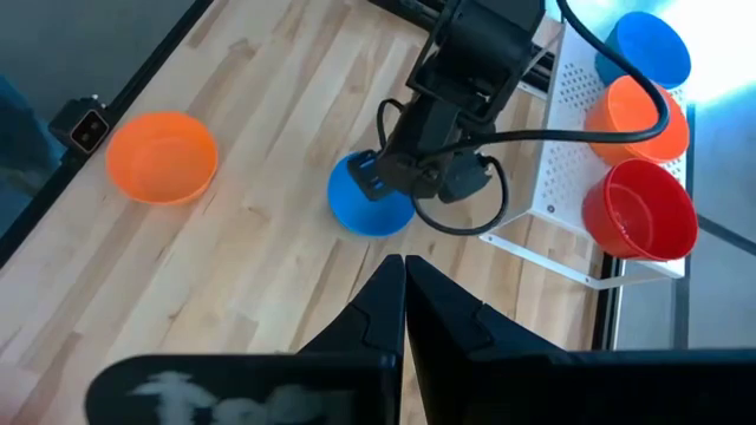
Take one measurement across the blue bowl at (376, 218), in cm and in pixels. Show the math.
Actual size ≈ 11.3 cm
Edge pixels: (330, 177), (400, 230)
Size in pixels = sqrt((400 - 330)^2 + (230 - 177)^2) = 88 px
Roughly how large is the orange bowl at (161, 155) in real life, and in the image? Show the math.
Actual size ≈ 11.0 cm
Edge pixels: (161, 112), (161, 203)
Size in pixels = 203 - 112 = 91 px
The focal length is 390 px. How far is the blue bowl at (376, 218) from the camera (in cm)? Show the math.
Depth = focal length * actual size / size in pixels = 390 * 11.3 / 88 = 50.1 cm
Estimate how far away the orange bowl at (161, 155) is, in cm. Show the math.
Depth = focal length * actual size / size in pixels = 390 * 11.0 / 91 = 47.1 cm
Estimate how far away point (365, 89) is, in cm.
60.1
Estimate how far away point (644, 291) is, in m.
1.65
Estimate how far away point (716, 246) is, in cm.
185.7
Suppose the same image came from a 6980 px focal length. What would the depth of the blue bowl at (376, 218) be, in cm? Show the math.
Depth = focal length * actual size / size in pixels = 6980 * 11.3 / 88 = 896.3 cm
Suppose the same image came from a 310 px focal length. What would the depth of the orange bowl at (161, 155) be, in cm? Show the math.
Depth = focal length * actual size / size in pixels = 310 * 11.0 / 91 = 37.5 cm
